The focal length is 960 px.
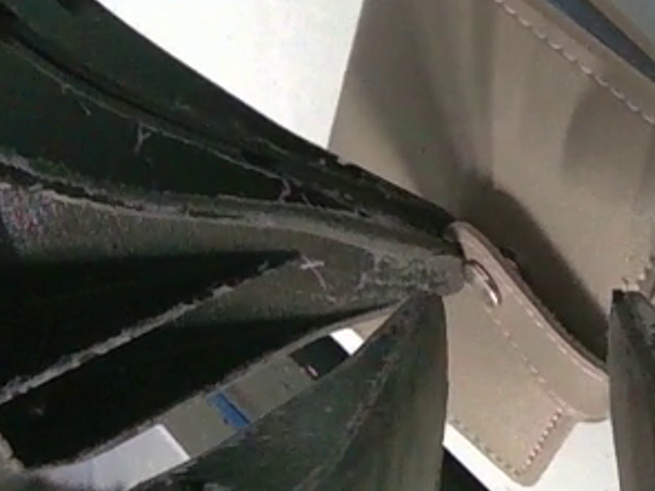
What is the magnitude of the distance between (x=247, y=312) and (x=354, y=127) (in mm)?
49

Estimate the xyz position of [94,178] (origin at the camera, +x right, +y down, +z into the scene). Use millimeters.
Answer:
(-28, -8, 127)

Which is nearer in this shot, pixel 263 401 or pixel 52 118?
pixel 52 118

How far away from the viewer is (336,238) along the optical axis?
0.15 meters

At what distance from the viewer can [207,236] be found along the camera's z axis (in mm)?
149

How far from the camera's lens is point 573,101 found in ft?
0.47

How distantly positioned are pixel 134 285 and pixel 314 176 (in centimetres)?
3.2

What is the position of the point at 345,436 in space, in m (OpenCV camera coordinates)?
(0.002, 0.018, 0.090)

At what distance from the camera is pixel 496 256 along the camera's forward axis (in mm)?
169

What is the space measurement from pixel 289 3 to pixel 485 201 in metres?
0.07

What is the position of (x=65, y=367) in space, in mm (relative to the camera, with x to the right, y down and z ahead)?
(-37, 18, 153)

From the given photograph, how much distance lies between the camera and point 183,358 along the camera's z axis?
170mm

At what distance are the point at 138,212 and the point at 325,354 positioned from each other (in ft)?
0.51

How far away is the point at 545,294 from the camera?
0.550 ft

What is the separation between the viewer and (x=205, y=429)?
1.228ft

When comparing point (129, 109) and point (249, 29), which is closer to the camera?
point (129, 109)

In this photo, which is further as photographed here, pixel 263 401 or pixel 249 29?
pixel 263 401

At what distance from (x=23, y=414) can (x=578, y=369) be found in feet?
0.29

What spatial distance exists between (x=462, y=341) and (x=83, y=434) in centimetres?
7.1

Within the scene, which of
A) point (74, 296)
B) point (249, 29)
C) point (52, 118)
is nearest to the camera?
point (52, 118)

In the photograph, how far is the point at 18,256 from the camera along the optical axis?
146 millimetres

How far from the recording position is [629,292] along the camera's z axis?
148 millimetres

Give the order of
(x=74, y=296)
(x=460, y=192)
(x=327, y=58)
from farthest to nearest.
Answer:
(x=327, y=58), (x=460, y=192), (x=74, y=296)
